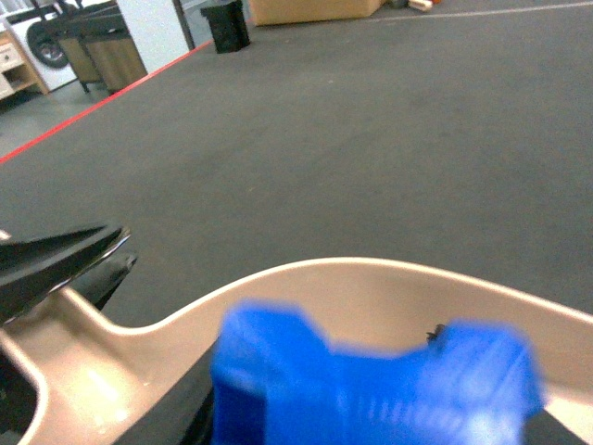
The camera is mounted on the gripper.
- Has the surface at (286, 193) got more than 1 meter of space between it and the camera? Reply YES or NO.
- NO
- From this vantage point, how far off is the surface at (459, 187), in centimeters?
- 49.1 centimeters
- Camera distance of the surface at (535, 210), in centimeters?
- 43.2 centimeters
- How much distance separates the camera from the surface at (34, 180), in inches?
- 28.9 inches
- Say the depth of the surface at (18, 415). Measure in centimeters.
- 13.1 centimeters
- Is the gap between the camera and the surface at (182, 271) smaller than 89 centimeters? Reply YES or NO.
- YES
